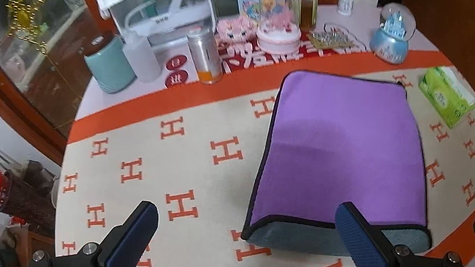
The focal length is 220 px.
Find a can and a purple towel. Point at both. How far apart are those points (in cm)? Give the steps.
Can: at (205, 57), depth ≈ 37.6 cm
Purple towel: at (343, 148), depth ≈ 31.8 cm
Difference across the image ≈ 28.5 cm
Depth difference = 37.6 − 31.8 = 5.8 cm
Total distance = √(difference across the image² + depth difference²) = √(28.5² + 5.8²) = 29.1 cm
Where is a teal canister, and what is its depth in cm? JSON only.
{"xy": [110, 68], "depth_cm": 39.9}
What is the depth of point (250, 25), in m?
0.444
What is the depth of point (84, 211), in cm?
30.6
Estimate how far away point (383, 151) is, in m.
0.305
